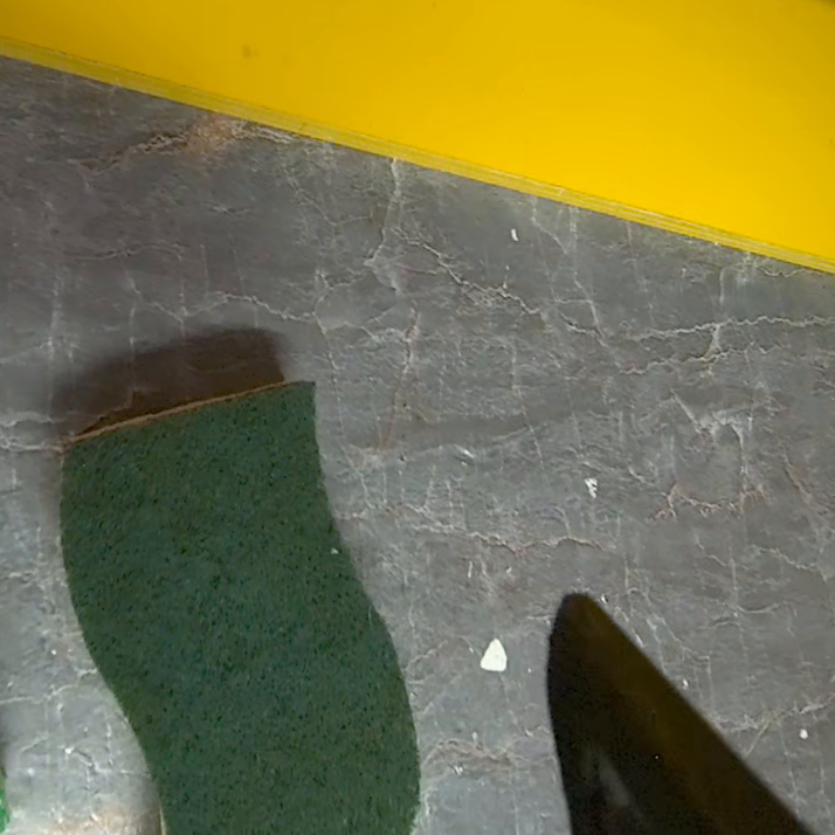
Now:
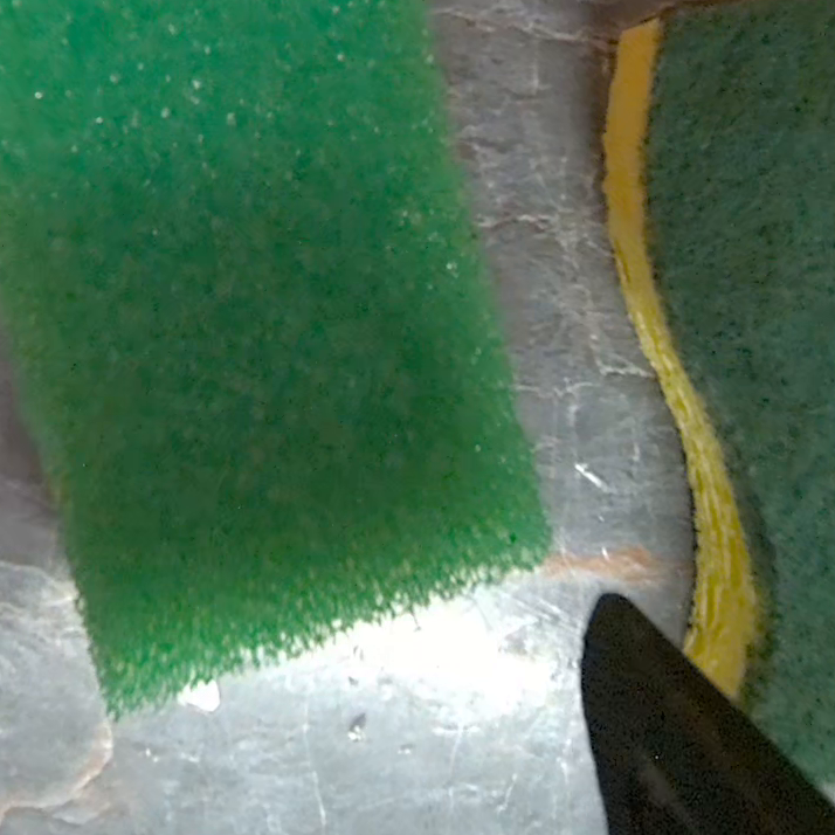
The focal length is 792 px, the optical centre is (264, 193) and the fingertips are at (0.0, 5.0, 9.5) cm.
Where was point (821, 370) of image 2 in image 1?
[168, 660]
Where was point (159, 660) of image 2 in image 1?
out of view
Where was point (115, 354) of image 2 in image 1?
out of view
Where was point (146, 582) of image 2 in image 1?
out of view
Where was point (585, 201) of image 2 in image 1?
[55, 555]
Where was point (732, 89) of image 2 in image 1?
[101, 489]
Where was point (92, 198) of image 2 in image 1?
out of view
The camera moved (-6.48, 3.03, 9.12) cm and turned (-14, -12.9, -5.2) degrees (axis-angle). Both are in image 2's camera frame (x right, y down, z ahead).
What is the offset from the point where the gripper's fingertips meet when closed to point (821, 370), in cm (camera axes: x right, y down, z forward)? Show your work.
Match in image 1: (168, 660)
Lens distortion: small
With the camera's turn undone = (168, 660) rotated by (14, 12.9, 5.2) degrees = (319, 424)
Parallax in x = 319 − 821 = -502 px
Pixels from centre = 319 − 264 = 55 px
Depth = (focal length × move right − pixels from centre × move ahead) ÷ parallax = (792 × (-6.48) − 55 × 9.12) ÷ (-502) = (-5132.16 − 501.6) ÷ (-502) = -5633.76 ÷ (-502) = 11.2 cm
Right of the camera ≈ 7.9 cm
Down from the camera ≈ 2.3 cm
From the fingertips = (right, down, depth) − fingertips = (7.9, 2.3, 11.2) − (0.0, 5.0, 9.5) = (7.9, -2.7, 1.7) cm
Between the fingers? no
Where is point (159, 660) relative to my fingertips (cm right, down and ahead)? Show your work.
Match in image 1: out of view, so can't triangulate
Depth ≈ 11.1 cm
Right of the camera ≈ -1.5 cm
Down from the camera ≈ 6.1 cm
From the fingertips = (right, down, depth) − fingertips = (-1.5, 6.1, 11.1) − (0.0, 5.0, 9.5) = (-1.5, 1.1, 1.6) cm
Between the fingers? maybe
